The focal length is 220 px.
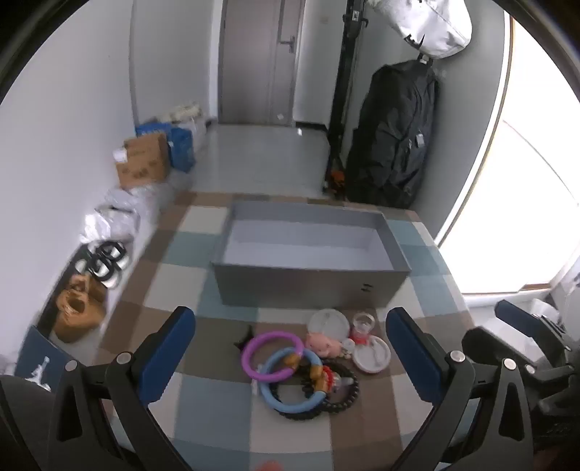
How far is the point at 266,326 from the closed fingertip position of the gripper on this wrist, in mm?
90

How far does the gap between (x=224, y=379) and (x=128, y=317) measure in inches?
4.91

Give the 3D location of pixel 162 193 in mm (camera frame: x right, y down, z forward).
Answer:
(-605, -258, 924)

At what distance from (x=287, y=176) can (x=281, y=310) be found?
123.3cm

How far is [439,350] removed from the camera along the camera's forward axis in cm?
6.6

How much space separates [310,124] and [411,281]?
7.968ft

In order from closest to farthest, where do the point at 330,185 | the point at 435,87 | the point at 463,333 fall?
the point at 463,333 < the point at 435,87 < the point at 330,185

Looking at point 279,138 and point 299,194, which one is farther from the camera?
point 279,138

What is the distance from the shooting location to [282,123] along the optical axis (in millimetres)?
2235

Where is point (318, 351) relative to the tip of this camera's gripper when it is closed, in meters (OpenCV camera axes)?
(0.025, 0.054, 0.044)

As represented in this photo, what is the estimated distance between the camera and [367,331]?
19.3cm

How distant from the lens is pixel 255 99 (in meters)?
2.03

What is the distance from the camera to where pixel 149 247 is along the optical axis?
262mm

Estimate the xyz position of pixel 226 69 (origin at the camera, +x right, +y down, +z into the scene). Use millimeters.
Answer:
(-677, -1899, 1759)

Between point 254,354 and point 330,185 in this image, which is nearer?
point 254,354

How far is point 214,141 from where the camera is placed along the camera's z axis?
174.3 cm

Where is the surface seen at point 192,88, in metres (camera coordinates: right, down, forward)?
(-0.873, -1.432, 1.494)

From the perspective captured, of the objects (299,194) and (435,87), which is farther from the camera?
(299,194)

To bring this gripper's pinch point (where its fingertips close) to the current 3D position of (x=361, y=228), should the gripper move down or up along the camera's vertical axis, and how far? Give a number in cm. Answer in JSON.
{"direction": "up", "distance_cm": 5.9}

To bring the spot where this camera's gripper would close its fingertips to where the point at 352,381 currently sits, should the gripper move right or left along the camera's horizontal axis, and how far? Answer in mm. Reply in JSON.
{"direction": "right", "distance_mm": 52}

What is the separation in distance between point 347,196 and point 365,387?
593 mm

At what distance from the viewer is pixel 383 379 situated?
0.555ft

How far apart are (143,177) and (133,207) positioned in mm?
154

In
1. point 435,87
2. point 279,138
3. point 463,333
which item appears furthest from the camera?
point 279,138

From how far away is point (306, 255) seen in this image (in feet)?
0.91

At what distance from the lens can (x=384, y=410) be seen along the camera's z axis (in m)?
0.15

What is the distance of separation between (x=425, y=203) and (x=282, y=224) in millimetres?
434
